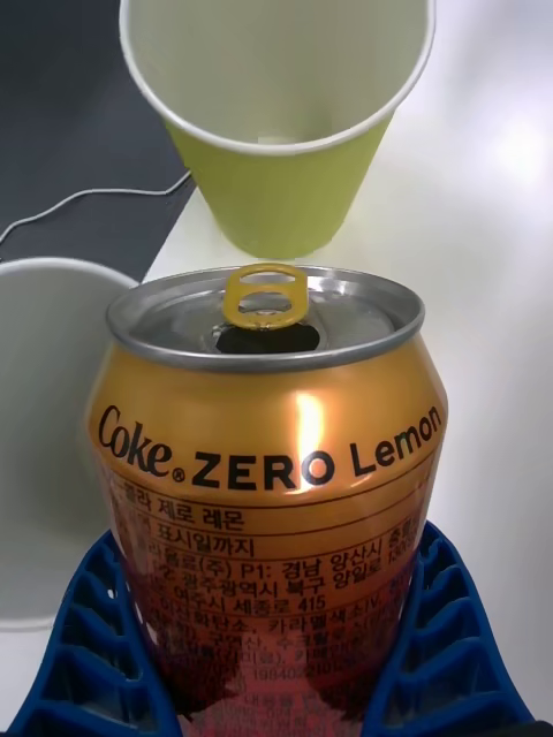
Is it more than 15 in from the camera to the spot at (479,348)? Yes
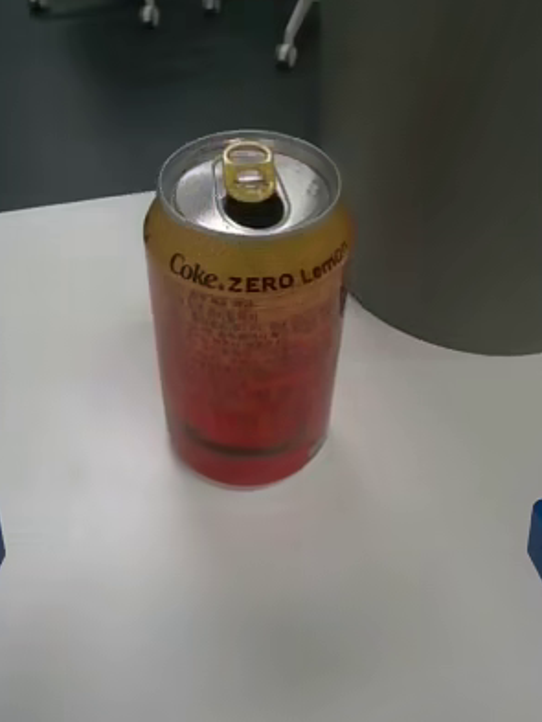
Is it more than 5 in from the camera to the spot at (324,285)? Yes
